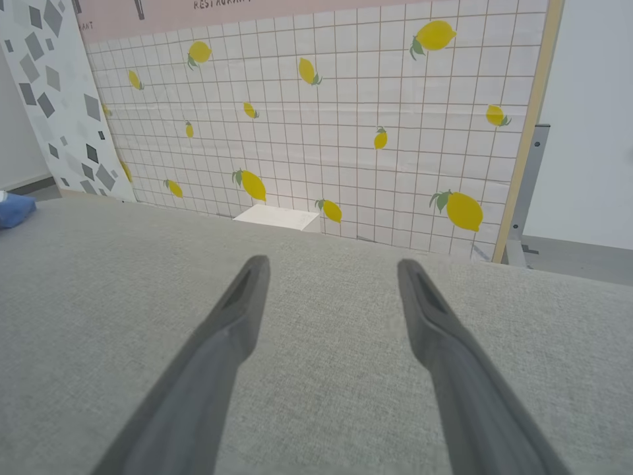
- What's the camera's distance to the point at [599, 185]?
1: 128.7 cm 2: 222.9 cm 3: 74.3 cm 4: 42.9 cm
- 3
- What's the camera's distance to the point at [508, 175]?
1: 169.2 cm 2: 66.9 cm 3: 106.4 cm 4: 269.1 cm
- 2
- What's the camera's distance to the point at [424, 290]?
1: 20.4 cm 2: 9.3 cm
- 2
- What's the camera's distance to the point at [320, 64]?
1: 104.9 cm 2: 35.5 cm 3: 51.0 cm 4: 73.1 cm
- 4
